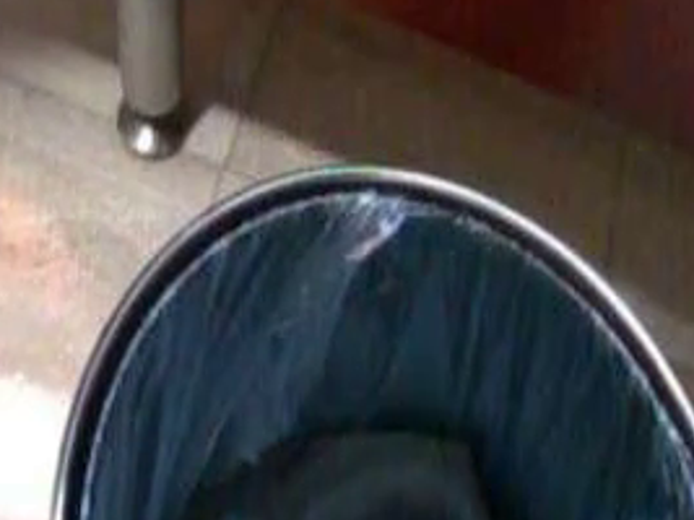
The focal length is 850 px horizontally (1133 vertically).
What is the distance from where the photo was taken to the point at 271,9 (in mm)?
747

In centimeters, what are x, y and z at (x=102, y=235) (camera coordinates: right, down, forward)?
(-18.4, -1.4, 62.7)

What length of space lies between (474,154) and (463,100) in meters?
0.04

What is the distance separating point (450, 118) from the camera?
0.73 metres

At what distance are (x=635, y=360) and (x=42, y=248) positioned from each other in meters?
0.44

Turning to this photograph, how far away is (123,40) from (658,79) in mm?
359

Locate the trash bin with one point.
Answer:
(398, 510)

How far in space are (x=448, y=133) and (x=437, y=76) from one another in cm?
4.5

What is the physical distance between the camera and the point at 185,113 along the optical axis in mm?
688

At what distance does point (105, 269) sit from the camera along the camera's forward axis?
2.019 ft

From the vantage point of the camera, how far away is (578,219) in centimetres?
71.6

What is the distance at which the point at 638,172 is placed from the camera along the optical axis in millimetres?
744

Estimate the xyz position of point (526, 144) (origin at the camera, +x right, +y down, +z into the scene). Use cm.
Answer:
(14.4, -6.9, 73.6)

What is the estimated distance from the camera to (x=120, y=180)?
2.132ft

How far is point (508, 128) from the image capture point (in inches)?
29.14
